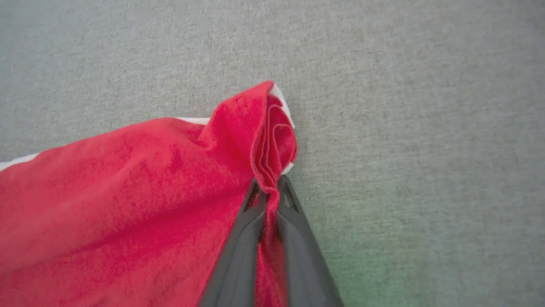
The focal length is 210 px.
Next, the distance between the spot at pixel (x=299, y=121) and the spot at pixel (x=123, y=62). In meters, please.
Just about 0.132 meters.
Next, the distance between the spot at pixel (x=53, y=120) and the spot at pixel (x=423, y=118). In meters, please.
Just about 0.233 meters.
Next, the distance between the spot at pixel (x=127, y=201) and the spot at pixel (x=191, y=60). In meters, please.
Just about 0.092 meters.
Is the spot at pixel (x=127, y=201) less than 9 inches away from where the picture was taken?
Yes
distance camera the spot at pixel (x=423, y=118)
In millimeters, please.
The spot at pixel (x=423, y=118) sits about 106 millimeters away.
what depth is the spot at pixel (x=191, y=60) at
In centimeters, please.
Roughly 13.6 centimeters.
